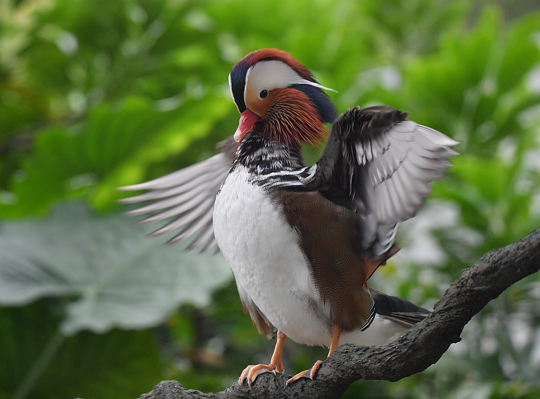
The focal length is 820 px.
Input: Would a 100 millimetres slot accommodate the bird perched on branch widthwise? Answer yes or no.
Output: no
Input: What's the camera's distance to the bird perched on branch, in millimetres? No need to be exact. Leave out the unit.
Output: 758
